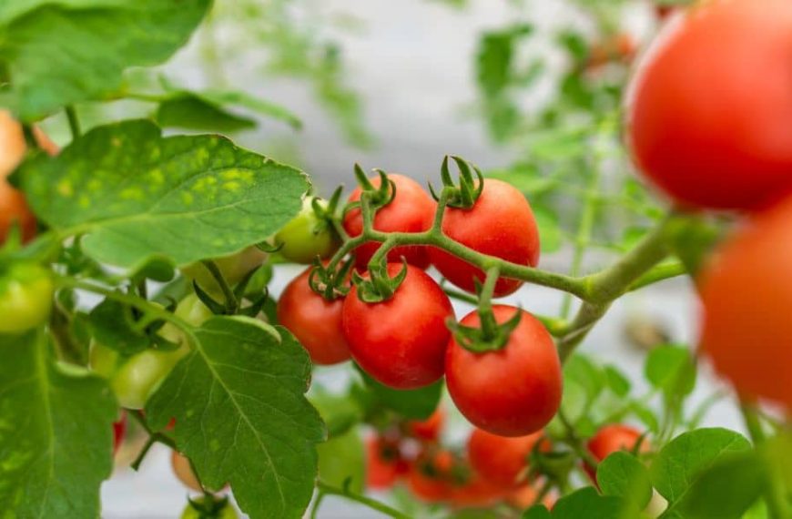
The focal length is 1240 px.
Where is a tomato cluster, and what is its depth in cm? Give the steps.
Location: (425, 308)
Edges: (343, 223), (559, 387)
Size in pixels = sqrt((559 - 343)^2 + (387 - 223)^2) = 271 px
True size ≈ 7.8 cm
Distance from the camera = focal length * true size / size in pixels = 1240 * 7.8 / 271 = 35.7 cm
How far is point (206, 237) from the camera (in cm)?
32.6
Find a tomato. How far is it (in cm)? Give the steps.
Location: (507, 378)
Edges: (492, 432), (525, 311)
Size in pixels = sqrt((525 - 492)^2 + (432 - 311)^2) = 125 px
True size ≈ 3.4 cm
Distance from the camera = focal length * true size / size in pixels = 1240 * 3.4 / 125 = 33.7 cm
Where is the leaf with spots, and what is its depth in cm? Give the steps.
Location: (161, 194)
Edges: (25, 188), (300, 202)
Size in pixels = sqrt((300 - 25)^2 + (202 - 188)^2) = 275 px
True size ≈ 7.4 cm
Distance from the camera = focal length * true size / size in pixels = 1240 * 7.4 / 275 = 33.4 cm
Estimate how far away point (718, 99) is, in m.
0.259
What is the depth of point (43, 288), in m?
0.318
